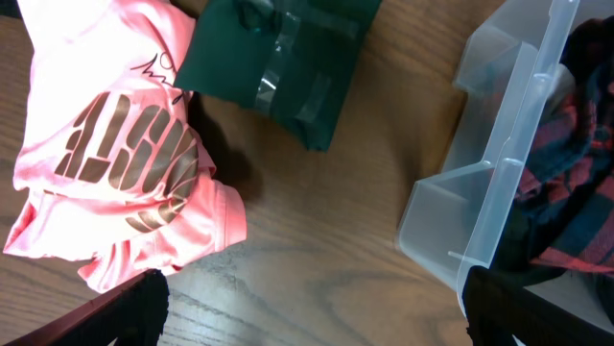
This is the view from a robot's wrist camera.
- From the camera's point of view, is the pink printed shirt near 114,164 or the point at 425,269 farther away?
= point at 425,269
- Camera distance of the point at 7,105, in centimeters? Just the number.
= 24.6
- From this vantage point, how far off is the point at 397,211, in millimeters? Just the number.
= 289
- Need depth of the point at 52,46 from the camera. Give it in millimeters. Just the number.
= 220
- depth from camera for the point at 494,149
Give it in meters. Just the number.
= 0.171
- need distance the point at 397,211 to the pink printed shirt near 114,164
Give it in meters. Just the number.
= 0.231
